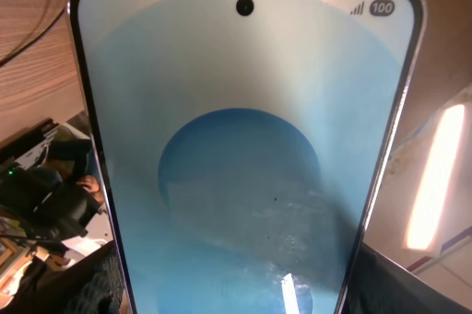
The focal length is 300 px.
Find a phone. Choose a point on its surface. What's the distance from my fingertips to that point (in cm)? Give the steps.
Where the fingertips would meet: at (233, 254), depth ≈ 9.5 cm
Phone: at (245, 75), depth ≈ 6.8 cm
Forward = object depth − fingertip depth = 6.8 − 9.5 = -2.7 cm
Right of the fingertips ≈ 0.3 cm
Down from the fingertips ≈ -5.0 cm
Distance = √(forward² + right² + down²) = √((-2.7)² + 0.3² + (-5.0)²) = 5.7 cm
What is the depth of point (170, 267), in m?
0.09
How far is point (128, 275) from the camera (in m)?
0.09
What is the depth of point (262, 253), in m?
0.09
